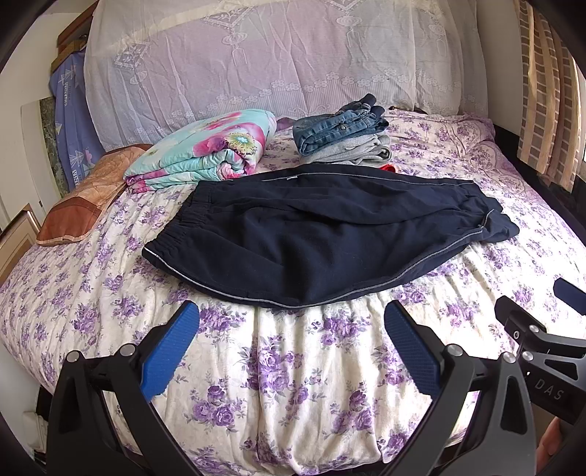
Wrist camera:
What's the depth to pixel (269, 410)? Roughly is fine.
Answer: 0.17 m
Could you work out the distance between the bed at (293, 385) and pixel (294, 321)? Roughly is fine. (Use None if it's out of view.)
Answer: 0.08 m
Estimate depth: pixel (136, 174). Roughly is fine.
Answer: 0.55 m
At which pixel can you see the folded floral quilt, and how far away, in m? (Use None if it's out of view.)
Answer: (205, 150), 0.51 m
